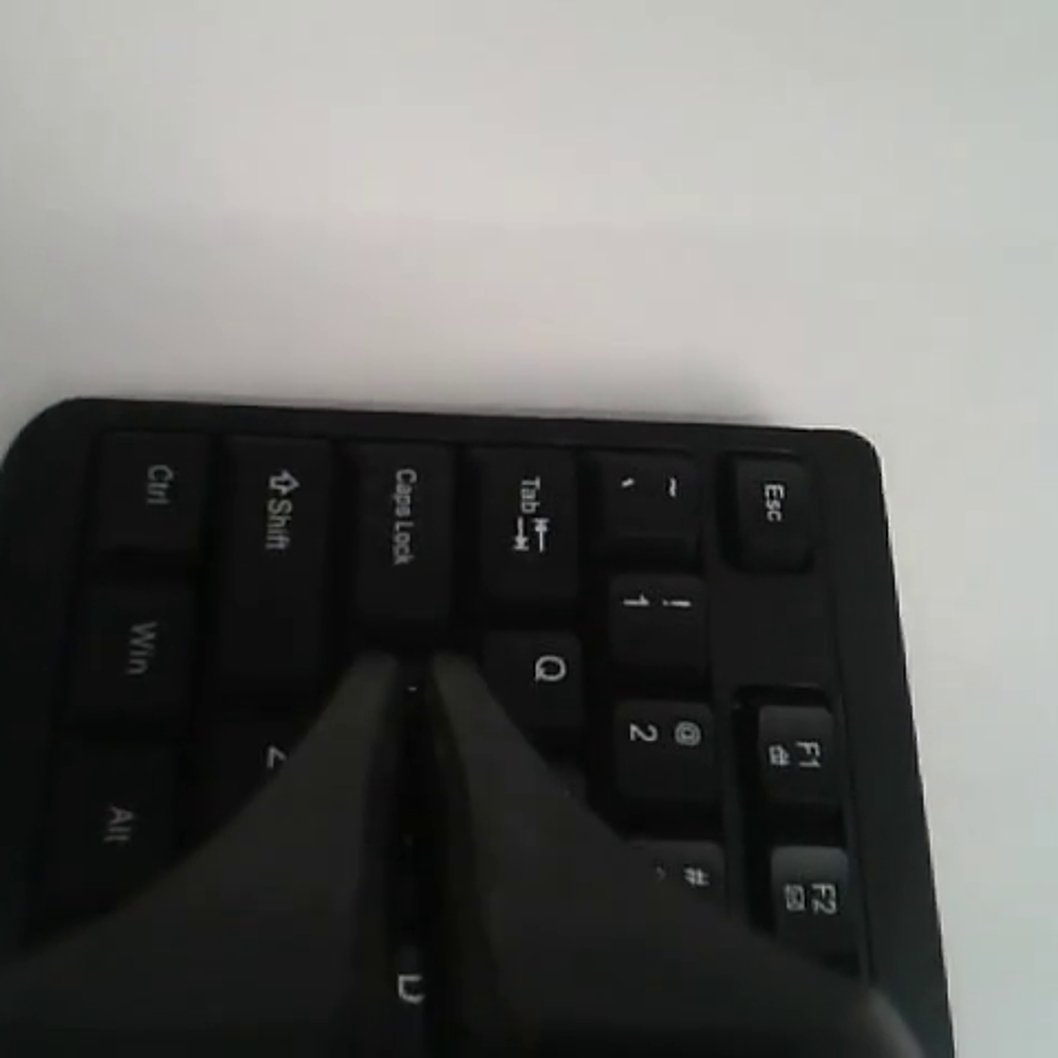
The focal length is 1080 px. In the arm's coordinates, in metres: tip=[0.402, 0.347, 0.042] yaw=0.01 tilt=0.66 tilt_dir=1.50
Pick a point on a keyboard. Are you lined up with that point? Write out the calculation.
Keyboard: pixel (666, 594)
Spot straight below the gripper: (377, 799)
Error right in the picture ~ 0.042 m
Error up in the picture ~ 0.030 m
Picture right, in the arm's axes = (cos(yaw), sin(yaw)) = (cos(0.01), sin(0.01)) = (1.000, 0.010)
Picture up, in the arm's axes = (-sin(yaw), cos(yaw)) = (-0.010, 1.000)
Move = error right * picture right + error up * picture up = 0.042 * (1.000, 0.010) + 0.030 * (-0.010, 1.000) = (0.042, 0.030) m
Goal = tip + move = (0.402, 0.347) + (0.042, 0.030) = (0.444, 0.377) m
Distance to move = sqrt(0.042**2 + 0.030**2) = 0.052 m
Lined up (within 0.02 m)? 0.052 >= 0.02, so no
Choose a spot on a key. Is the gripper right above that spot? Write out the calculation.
Key: pixel (278, 512)
Spot straight below the gripper: (377, 799)
Error right in the picture ~ -0.017 m
Error up in the picture ~ 0.041 m
Picture right, in the arm's axes = (cos(yaw), sin(yaw)) = (cos(0.01), sin(0.01)) = (1.000, 0.010)
Picture up, in the arm's axes = (-sin(yaw), cos(yaw)) = (-0.010, 1.000)
Move = error right * picture right + error up * picture up = -0.017 * (1.000, 0.010) + 0.041 * (-0.010, 1.000) = (-0.017, 0.041) m
Goal = tip + move = (0.402, 0.347) + (-0.017, 0.041) = (0.385, 0.388) m
Distance to move = sqrt((-0.017)**2 + 0.041**2) = 0.044 m
Lined up (within 0.02 m)? 0.044 >= 0.02, so no
